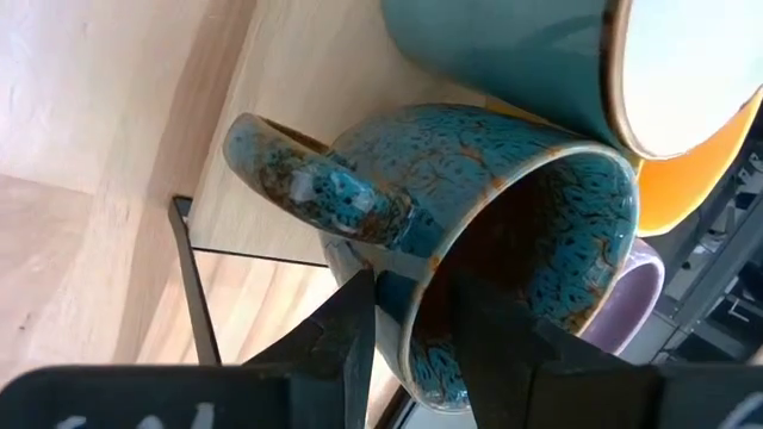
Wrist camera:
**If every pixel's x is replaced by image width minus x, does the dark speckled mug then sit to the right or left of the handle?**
Left.

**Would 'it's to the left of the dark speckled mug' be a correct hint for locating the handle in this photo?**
Yes.

